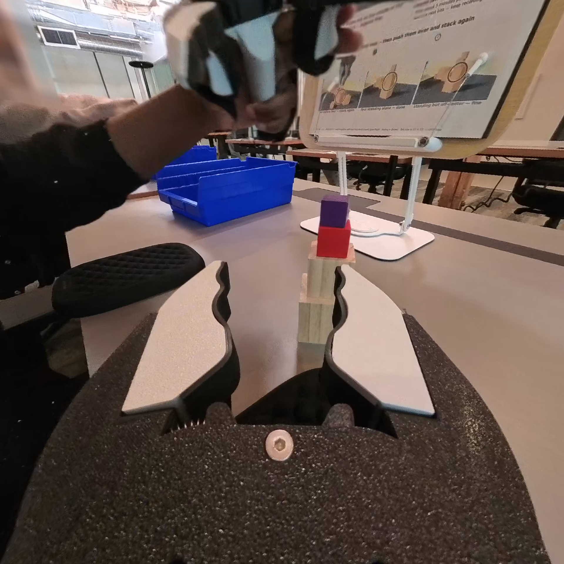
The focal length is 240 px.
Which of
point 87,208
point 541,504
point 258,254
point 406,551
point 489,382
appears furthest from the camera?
point 258,254

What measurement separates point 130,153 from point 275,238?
9.98 inches

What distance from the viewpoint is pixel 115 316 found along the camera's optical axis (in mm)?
275

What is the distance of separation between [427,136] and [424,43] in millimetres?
117

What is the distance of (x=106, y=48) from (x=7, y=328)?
24.233ft

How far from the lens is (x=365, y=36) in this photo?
35.3 cm

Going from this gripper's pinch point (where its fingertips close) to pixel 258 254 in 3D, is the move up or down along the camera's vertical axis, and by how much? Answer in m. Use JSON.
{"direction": "up", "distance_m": 0.037}

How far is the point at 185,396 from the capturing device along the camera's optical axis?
6.2 cm

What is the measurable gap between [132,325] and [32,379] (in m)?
0.088

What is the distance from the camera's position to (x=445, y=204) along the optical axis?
239.4 centimetres

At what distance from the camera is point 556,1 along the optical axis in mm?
222

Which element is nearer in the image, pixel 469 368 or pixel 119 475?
pixel 119 475

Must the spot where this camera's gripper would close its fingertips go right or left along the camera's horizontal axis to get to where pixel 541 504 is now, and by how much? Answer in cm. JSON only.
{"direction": "right", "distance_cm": 14.7}

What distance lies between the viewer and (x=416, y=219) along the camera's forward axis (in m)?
0.534

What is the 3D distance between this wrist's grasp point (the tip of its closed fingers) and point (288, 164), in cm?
52.6

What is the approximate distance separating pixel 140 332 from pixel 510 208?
155.70 inches

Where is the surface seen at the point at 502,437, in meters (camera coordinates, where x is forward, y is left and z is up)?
(0.055, -0.051, -0.036)

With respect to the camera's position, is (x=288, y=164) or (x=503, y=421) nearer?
(x=503, y=421)

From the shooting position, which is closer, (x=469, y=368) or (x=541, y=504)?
(x=541, y=504)

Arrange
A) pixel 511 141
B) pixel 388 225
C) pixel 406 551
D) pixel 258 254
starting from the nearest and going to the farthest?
1. pixel 406 551
2. pixel 258 254
3. pixel 388 225
4. pixel 511 141

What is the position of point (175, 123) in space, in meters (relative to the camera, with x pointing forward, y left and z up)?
(0.261, 0.117, 0.175)

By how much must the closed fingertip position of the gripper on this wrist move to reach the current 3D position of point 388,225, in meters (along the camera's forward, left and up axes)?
(0.354, -0.224, 0.110)

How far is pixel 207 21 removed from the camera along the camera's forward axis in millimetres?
145

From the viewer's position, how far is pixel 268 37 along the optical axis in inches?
7.32

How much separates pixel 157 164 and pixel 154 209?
0.395 metres

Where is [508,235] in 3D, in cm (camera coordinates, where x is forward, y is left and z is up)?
(45.1, -43.2, 8.9)

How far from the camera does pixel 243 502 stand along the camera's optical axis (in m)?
0.042
